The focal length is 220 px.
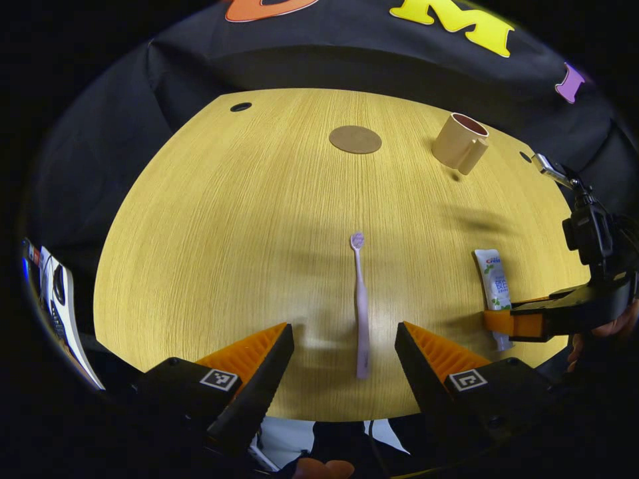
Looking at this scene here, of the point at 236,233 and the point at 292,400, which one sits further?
the point at 236,233

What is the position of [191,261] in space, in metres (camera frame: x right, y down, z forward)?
(-0.147, 0.027, 0.210)

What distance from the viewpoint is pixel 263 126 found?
0.316 m

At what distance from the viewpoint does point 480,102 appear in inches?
12.74

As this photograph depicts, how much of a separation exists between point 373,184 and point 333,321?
0.191 m

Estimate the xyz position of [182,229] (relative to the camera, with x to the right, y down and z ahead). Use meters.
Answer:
(-0.174, -0.015, 0.228)

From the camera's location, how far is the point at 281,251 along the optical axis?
0.714ft

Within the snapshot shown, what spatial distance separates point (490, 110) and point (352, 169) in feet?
1.687

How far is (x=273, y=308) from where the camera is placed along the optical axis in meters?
0.192

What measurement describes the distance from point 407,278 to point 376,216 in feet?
0.286

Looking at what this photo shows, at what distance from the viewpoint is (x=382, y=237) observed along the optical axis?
22.5cm

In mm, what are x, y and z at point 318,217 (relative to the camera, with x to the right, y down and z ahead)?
(-1, -28, 235)

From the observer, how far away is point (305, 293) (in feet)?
0.654

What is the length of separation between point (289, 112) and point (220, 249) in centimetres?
31.3

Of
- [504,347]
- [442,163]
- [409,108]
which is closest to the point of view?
[504,347]

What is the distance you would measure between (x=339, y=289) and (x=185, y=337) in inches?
7.11

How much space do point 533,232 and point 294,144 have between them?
0.443 m

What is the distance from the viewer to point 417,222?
9.25 inches

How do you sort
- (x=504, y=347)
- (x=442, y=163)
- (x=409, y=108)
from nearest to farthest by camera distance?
(x=504, y=347), (x=442, y=163), (x=409, y=108)

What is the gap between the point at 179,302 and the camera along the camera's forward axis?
18.9 cm

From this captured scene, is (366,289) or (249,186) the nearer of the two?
(366,289)

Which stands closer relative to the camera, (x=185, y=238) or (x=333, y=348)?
(x=333, y=348)

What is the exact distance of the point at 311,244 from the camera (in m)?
0.221
